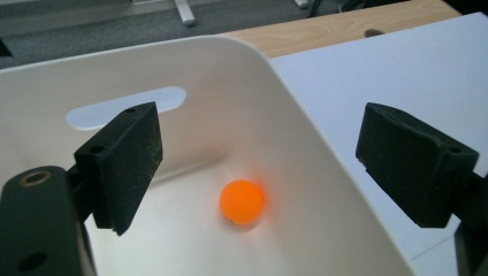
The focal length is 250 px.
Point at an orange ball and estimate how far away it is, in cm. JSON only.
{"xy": [242, 201], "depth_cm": 23.4}
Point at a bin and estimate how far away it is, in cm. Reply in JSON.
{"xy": [321, 173], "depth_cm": 13.9}
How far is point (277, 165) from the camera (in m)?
0.185
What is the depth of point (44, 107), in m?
0.153
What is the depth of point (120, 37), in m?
1.367
